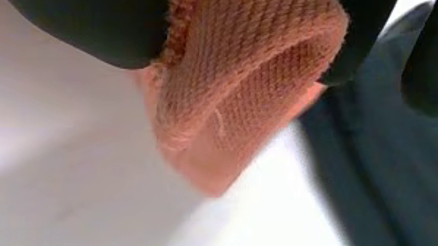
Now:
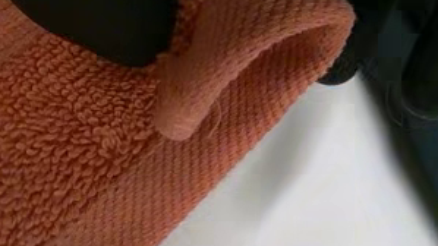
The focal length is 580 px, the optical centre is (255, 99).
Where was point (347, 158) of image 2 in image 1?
[284, 175]
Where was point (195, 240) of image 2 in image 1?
[194, 205]
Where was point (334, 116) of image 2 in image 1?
[279, 151]
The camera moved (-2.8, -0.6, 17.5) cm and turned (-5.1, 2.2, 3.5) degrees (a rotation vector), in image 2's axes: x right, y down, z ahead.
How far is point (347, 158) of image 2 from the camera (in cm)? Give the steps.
In image 1: (284, 175)
Lens distortion: small
With the camera's turn undone = (284, 175) rotated by (5.1, -2.2, -3.5) degrees = (265, 122)
Shift in x = 265 - 347 = -82 px
Pixels from centre = 265 - 255 = 10 px
Depth = (focal length * move right - pixels from centre * move ahead) / shift = (580 * (-2.8) - 10 * 17.5) / (-82) = (-1624 - 175) / (-82) = -1799 / (-82) = 21.9 cm
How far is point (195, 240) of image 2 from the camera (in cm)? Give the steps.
In image 1: (194, 205)
Lens distortion: small
With the camera's turn undone = (194, 205) rotated by (5.1, -2.2, -3.5) degrees = (177, 157)
Shift in y = 157 - 240 = -83 px
Pixels from centre = 157 - 99 = 58 px
Depth = (focal length * move down - pixels from centre * move ahead) / shift = (580 * (-0.6) - 58 * 17.5) / (-83) = (-348 - 1015) / (-83) = -1363 / (-83) = 16.4 cm
